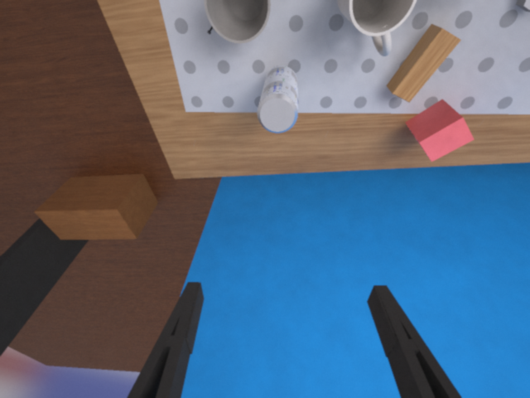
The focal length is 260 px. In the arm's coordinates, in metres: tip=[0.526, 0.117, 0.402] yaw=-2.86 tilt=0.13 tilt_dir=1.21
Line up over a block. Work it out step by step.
Block: pixel (422, 62)
Where the gripper would land: (293, 52)
Offset right in the picture ~ 0.182 m
Offset up in the picture ~ 0.003 m
Picture right, in the arm's axes = (cos(yaw), sin(yaw)) = (cos(-2.86), sin(-2.86)) = (-0.961, -0.278)
Picture up, in the arm's axes = (-sin(yaw), cos(yaw)) = (0.278, -0.961)
Move = offset right * picture right + offset up * picture up = 0.182 * (-0.961, -0.278) + 0.003 * (0.278, -0.961) = (-0.174, -0.053) m
Goal = tip + move = (0.526, 0.117) + (-0.174, -0.053) = (0.352, 0.064) m
Length of the move = sqrt((-0.174)**2 + (-0.053)**2) = 0.182 m
Already lined up (within 0.02 m)? 0.182 >= 0.02, so no
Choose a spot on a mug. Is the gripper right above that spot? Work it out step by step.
Mug: pixel (377, 18)
Where the gripper would land: (293, 52)
Offset right in the picture ~ 0.103 m
Offset up in the picture ~ 0.051 m
Picture right, in the arm's axes = (cos(yaw), sin(yaw)) = (cos(-2.86), sin(-2.86)) = (-0.961, -0.278)
Picture up, in the arm's axes = (-sin(yaw), cos(yaw)) = (0.278, -0.961)
Move = offset right * picture right + offset up * picture up = 0.103 * (-0.961, -0.278) + 0.051 * (0.278, -0.961) = (-0.085, -0.078) m
Goal = tip + move = (0.526, 0.117) + (-0.085, -0.078) = (0.441, 0.039) m
Length of the move = sqrt((-0.085)**2 + (-0.078)**2) = 0.115 m
Lined up (within 0.02 m)? 0.115 >= 0.02, so no
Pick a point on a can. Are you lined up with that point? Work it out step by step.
Can: pixel (279, 100)
Where the gripper would land: (293, 52)
Offset right in the picture ~ -0.014 m
Offset up in the picture ~ -0.025 m
Picture right, in the arm's axes = (cos(yaw), sin(yaw)) = (cos(-2.86), sin(-2.86)) = (-0.961, -0.278)
Picture up, in the arm's axes = (-sin(yaw), cos(yaw)) = (0.278, -0.961)
Move = offset right * picture right + offset up * picture up = -0.014 * (-0.961, -0.278) + (-0.025) * (0.278, -0.961) = (0.007, 0.028) m
Goal = tip + move = (0.526, 0.117) + (0.007, 0.028) = (0.533, 0.145) m
Length of the move = sqrt(0.007**2 + 0.028**2) = 0.029 m
Lined up (within 0.02 m)? 0.029 >= 0.02, so no
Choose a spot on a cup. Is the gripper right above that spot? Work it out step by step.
Cup: pixel (238, 18)
Where the gripper would land: (293, 52)
Offset right in the picture ~ -0.084 m
Offset up in the picture ~ 0.042 m
Picture right, in the arm's axes = (cos(yaw), sin(yaw)) = (cos(-2.86), sin(-2.86)) = (-0.961, -0.278)
Picture up, in the arm's axes = (-sin(yaw), cos(yaw)) = (0.278, -0.961)
Move = offset right * picture right + offset up * picture up = -0.084 * (-0.961, -0.278) + 0.042 * (0.278, -0.961) = (0.092, -0.017) m
Goal = tip + move = (0.526, 0.117) + (0.092, -0.017) = (0.618, 0.100) m
Length of the move = sqrt(0.092**2 + (-0.017)**2) = 0.094 m
Lined up (within 0.02 m)? 0.094 >= 0.02, so no
